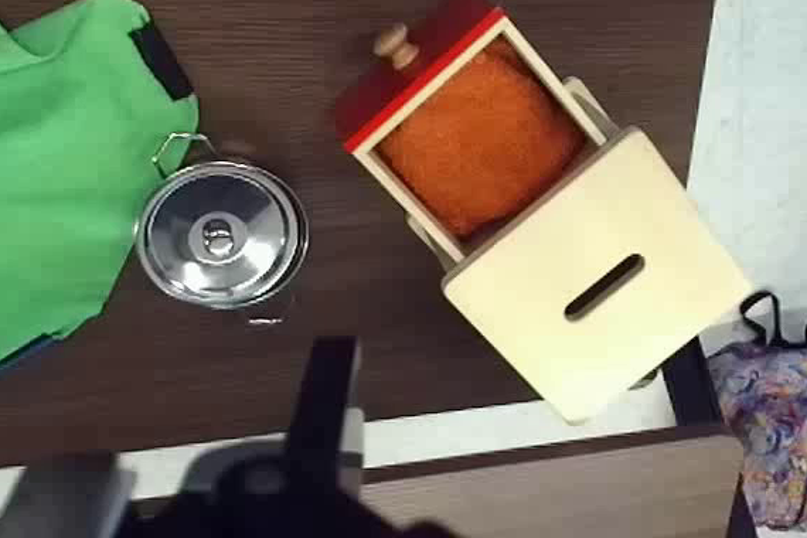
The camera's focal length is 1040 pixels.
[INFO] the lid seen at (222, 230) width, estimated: 0.098m
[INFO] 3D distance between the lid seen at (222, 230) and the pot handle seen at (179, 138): 0.062m
